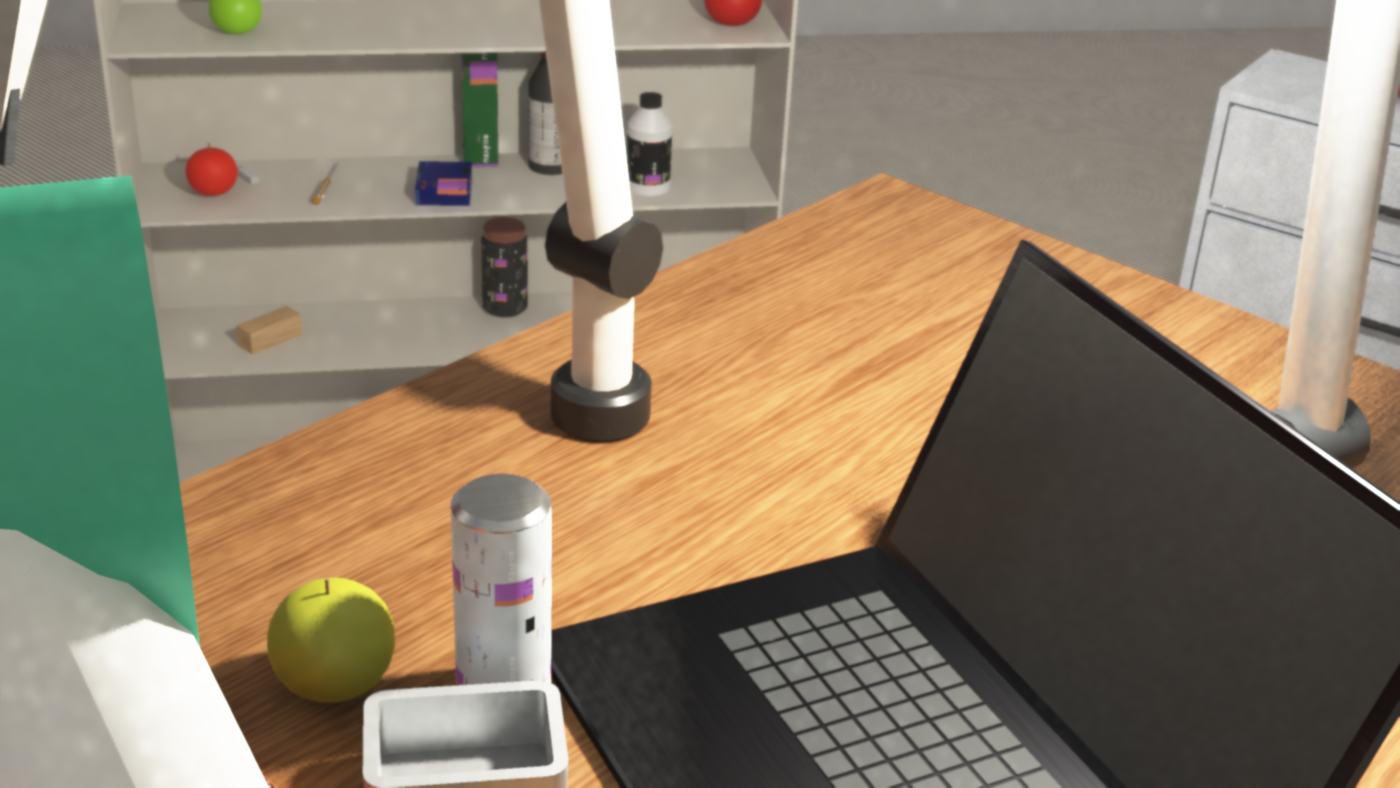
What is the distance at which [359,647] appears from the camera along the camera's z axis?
951mm

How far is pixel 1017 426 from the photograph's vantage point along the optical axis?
3.369 ft

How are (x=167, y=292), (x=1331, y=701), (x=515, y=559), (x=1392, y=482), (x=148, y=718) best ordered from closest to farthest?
(x=148, y=718)
(x=1331, y=701)
(x=515, y=559)
(x=1392, y=482)
(x=167, y=292)

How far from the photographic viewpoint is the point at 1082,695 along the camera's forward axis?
958 mm

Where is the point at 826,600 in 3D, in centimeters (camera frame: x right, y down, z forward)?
(7.7, 12.5, 106.5)

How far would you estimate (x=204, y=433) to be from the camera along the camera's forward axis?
261.0cm

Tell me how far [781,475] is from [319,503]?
1.017 feet

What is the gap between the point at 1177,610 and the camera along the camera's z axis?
2.992ft

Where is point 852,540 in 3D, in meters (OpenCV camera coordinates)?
(0.099, 0.095, 1.141)

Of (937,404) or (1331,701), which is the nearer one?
(1331,701)

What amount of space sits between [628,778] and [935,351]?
0.546 m

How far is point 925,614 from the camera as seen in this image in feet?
3.469

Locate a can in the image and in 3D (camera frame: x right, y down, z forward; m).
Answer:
(501, 580), at (-0.104, 0.098, 0.923)

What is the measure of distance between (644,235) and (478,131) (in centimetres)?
127.9

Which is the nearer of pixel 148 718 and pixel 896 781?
pixel 148 718

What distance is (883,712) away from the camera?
97.9cm

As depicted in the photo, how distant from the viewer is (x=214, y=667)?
1.003m

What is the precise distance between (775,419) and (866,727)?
344mm
